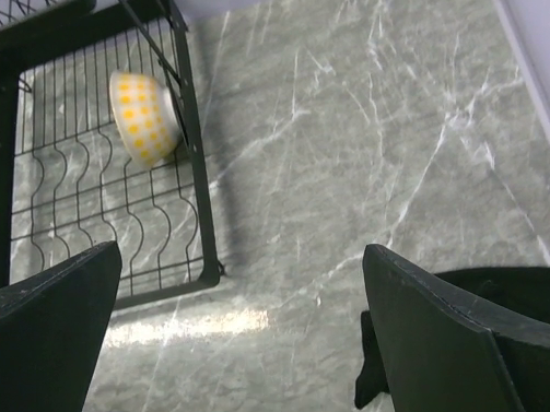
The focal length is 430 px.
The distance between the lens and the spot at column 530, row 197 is 440 mm.
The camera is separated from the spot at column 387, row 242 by 457 mm.
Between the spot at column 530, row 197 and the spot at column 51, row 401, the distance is 463 mm.
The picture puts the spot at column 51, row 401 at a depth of 99 mm.
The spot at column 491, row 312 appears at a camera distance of 89 mm.
